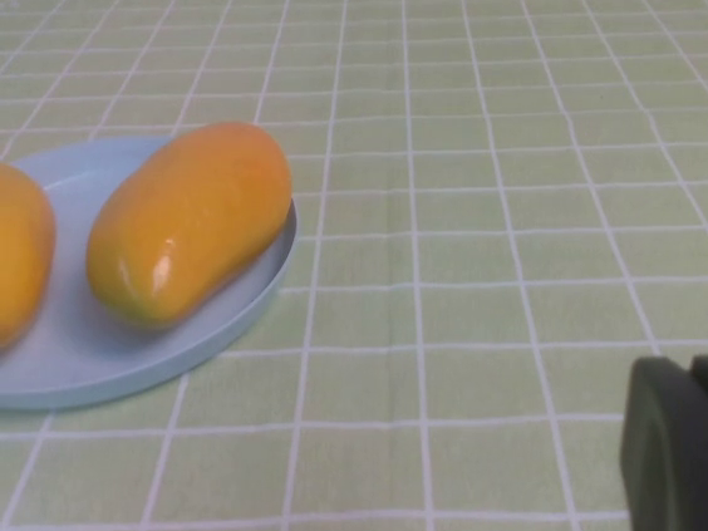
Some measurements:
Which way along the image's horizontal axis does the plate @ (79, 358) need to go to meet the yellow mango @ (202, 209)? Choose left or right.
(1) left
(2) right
2
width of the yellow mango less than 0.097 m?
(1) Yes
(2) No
1
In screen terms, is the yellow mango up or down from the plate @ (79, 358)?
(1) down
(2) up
2
